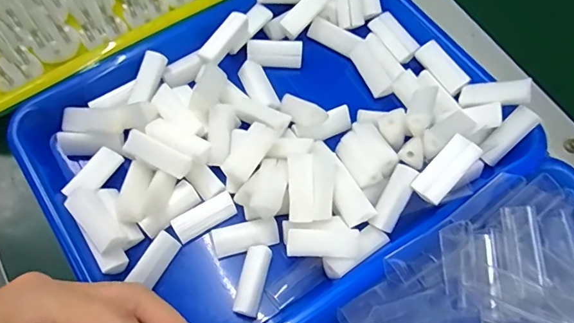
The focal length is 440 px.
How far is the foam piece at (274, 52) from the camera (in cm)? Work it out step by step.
Endpoints: (246, 52), (302, 55)
Actual size: about 4.6 cm
Size in pixels = sqrt((302 - 246)^2 + (55 - 52)^2) = 56 px
Distance from the camera = focal length * actual size / size in pixels = 440 * 4.6 / 56 = 36.1 cm
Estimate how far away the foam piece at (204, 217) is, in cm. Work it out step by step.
Endpoints: (175, 233), (233, 201)
Actual size: about 4.7 cm
Size in pixels = sqrt((233 - 175)^2 + (233 - 201)^2) = 66 px
Distance from the camera = focal length * actual size / size in pixels = 440 * 4.7 / 66 = 31.3 cm
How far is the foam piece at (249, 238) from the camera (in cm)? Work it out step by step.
Endpoints: (212, 246), (278, 228)
Actual size: about 4.8 cm
Size in pixels = sqrt((278 - 212)^2 + (246 - 228)^2) = 68 px
Distance from the camera = focal length * actual size / size in pixels = 440 * 4.8 / 68 = 31.1 cm
